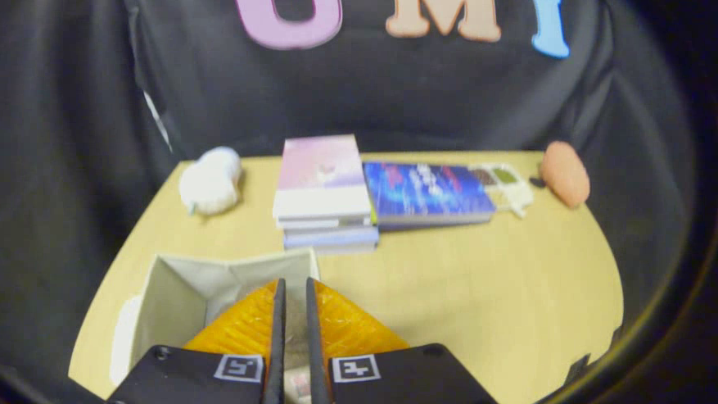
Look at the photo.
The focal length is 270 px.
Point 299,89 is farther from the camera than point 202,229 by 8 inches.
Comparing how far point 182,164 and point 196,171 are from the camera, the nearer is point 196,171.
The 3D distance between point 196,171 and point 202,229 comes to 6 inches.
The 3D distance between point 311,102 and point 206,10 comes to 18 inches.
